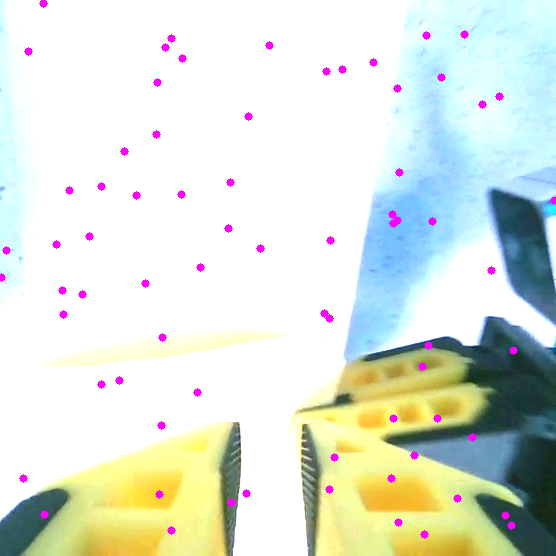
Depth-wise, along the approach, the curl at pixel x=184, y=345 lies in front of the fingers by 5 cm.
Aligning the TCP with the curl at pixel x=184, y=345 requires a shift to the left.
